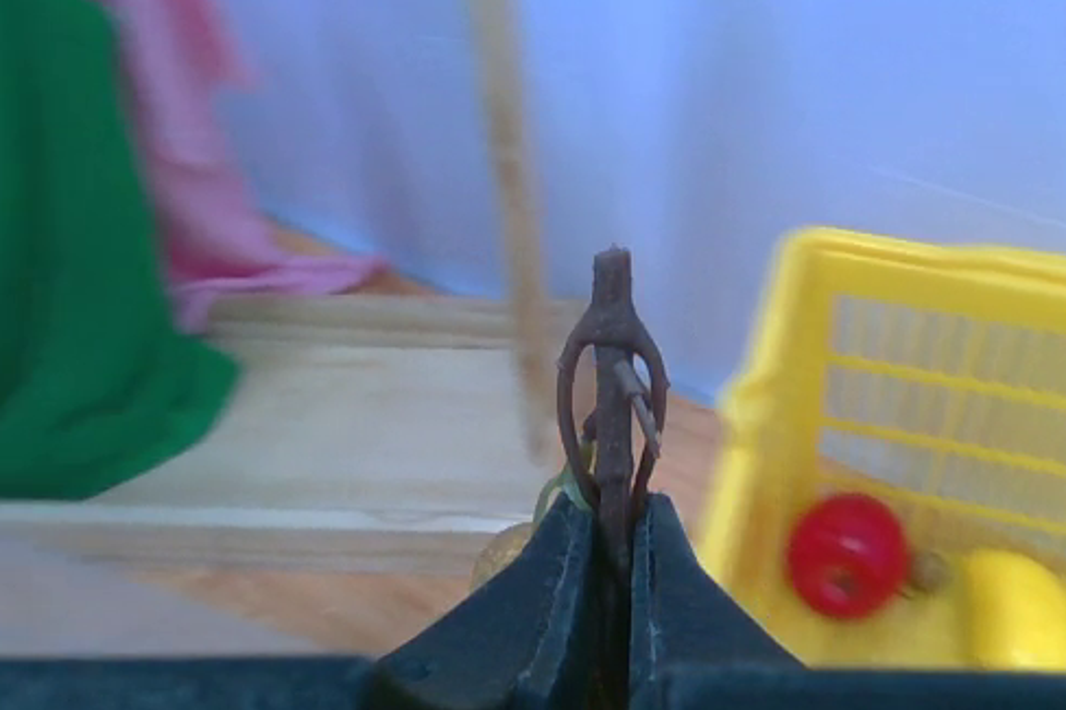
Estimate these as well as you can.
1. If you guide a person sharing the camera's view toward the yellow fruit near (x=1023, y=617) by clock directions, with 12 straight ahead, is it closer to 9 o'clock or 3 o'clock?
3 o'clock
2. To touch the yellow fruit near (x=1023, y=617) and then the red fruit near (x=848, y=551), should the gripper travel to the right or left?
left
3. From which side should air be blown at the red fruit near (x=848, y=551) to move it toward the photo's middle, right or left?
right
